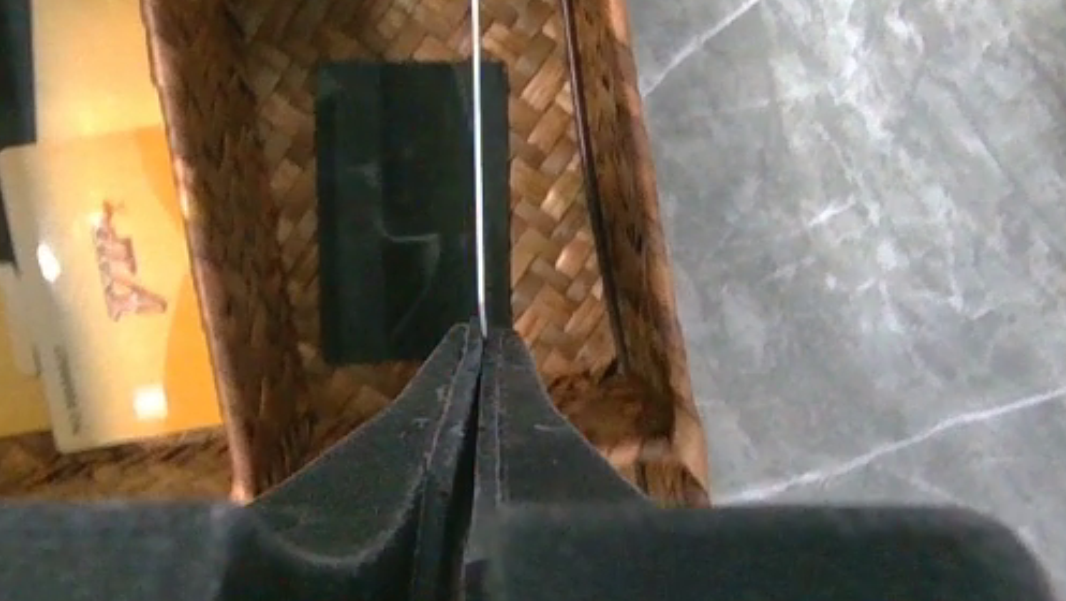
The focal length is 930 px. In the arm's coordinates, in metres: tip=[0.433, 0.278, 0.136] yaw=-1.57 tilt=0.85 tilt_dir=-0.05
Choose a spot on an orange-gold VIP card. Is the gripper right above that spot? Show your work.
Orange-gold VIP card: at (89, 185)
Going straight down, the gripper lands at: (475, 286)
Offset right in the picture ~ -0.107 m
Offset up in the picture ~ 0.028 m
Picture right, in the arm's axes = (cos(yaw), sin(yaw)) = (cos(-1.57), sin(-1.57)) = (0.001, -1.000)
Picture up, in the arm's axes = (-sin(yaw), cos(yaw)) = (1.000, 0.001)
Move = offset right * picture right + offset up * picture up = -0.107 * (0.001, -1.000) + 0.028 * (1.000, 0.001) = (0.028, 0.107) m
New position = tip + move = (0.433, 0.278) + (0.028, 0.107) = (0.461, 0.385) m
Length of the move = sqrt(0.028**2 + 0.107**2) = 0.111 m
Lined up (within 0.02 m)? 0.111 >= 0.02, so no
